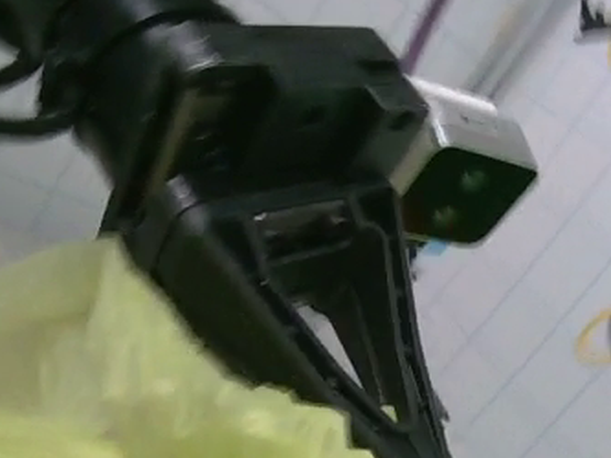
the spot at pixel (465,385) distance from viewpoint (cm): 79.3
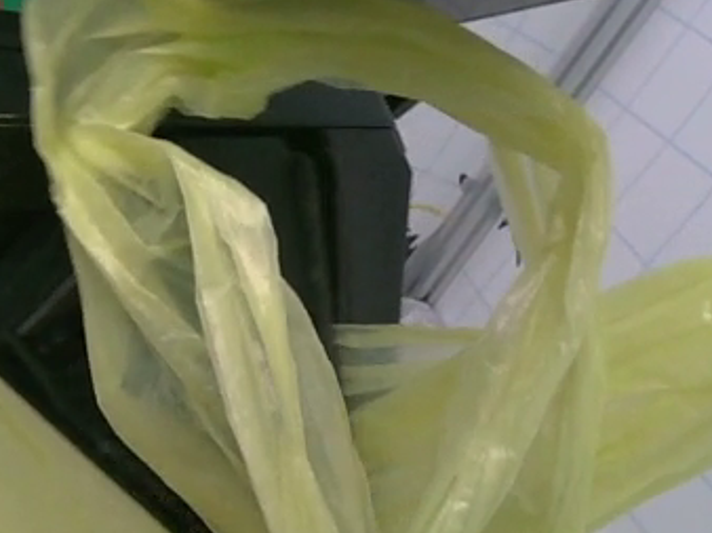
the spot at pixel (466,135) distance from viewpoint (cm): 86.4
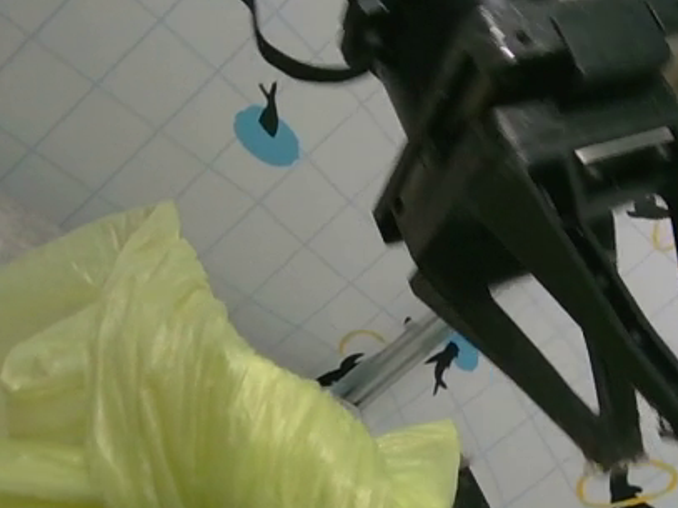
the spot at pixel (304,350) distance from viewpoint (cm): 90.9
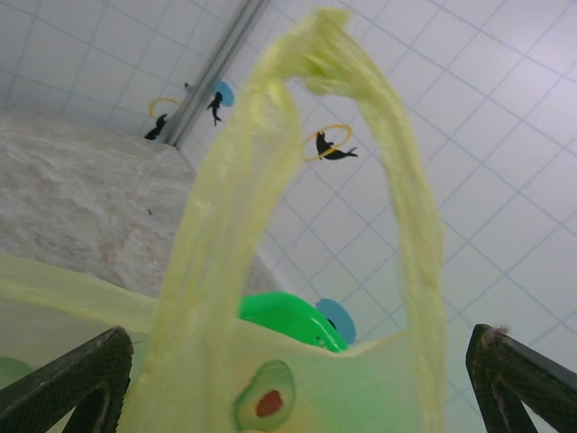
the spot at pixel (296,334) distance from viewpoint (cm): 44.6
